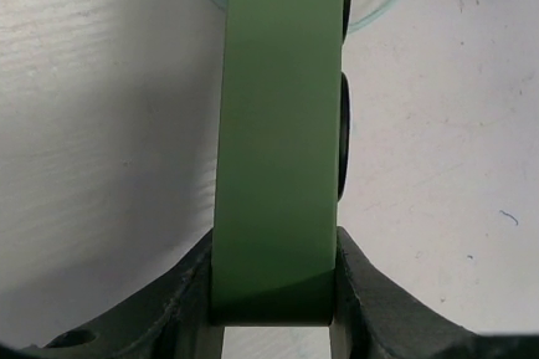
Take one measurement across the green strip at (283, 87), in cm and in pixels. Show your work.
Physical span ≈ 2.7 cm
Edge pixels: (223, 85), (339, 89)
Span in pixels = sqrt((339 - 223)^2 + (89 - 85)^2) = 116 px
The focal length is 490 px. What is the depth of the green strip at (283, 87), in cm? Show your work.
Depth = focal length * physical span / span in pixels = 490 * 2.7 / 116 = 11.4 cm
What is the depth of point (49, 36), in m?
0.142
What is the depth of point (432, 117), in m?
0.251
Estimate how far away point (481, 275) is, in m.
0.286
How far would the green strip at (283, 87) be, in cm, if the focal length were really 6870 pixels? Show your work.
Depth = focal length * physical span / span in pixels = 6870 * 2.7 / 116 = 159.9 cm
